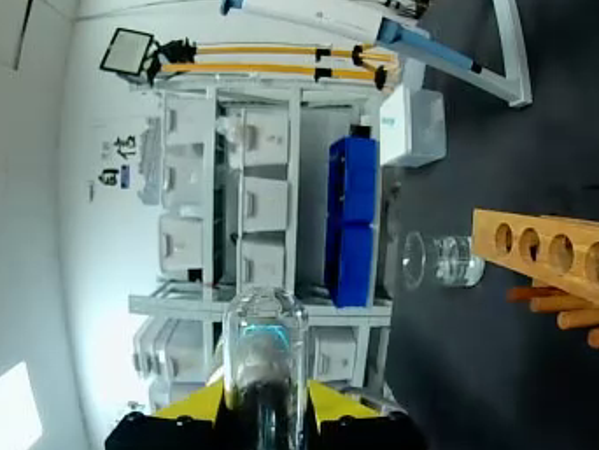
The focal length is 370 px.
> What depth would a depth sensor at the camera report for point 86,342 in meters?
approx. 2.40 meters
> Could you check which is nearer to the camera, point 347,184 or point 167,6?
point 347,184
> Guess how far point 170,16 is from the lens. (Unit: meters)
approx. 2.20 meters
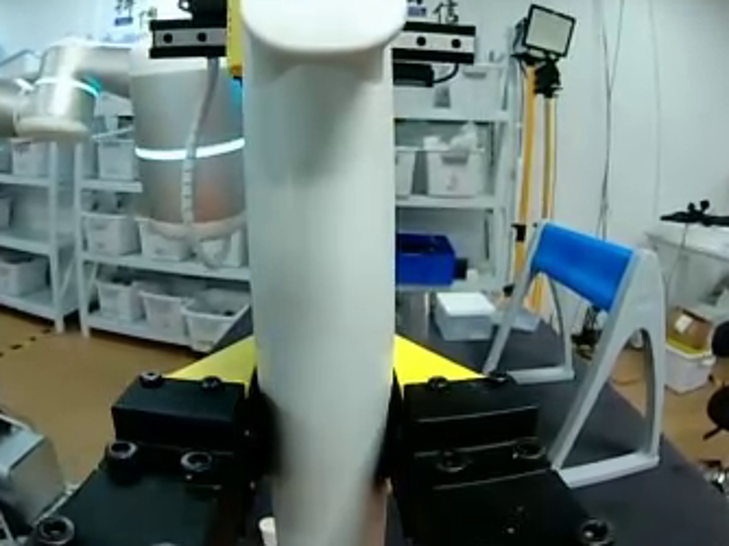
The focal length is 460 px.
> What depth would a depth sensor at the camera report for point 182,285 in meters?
approx. 2.58 meters
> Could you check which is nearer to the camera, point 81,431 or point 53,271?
point 81,431
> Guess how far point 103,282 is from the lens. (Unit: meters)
approx. 2.42 meters
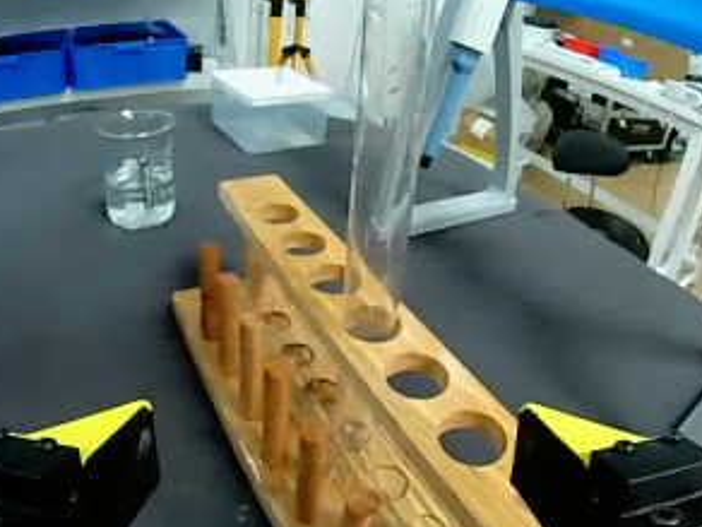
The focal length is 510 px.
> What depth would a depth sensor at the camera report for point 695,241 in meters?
approx. 2.18 meters
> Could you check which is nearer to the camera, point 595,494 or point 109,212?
point 595,494
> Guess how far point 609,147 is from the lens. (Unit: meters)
approx. 1.43 meters
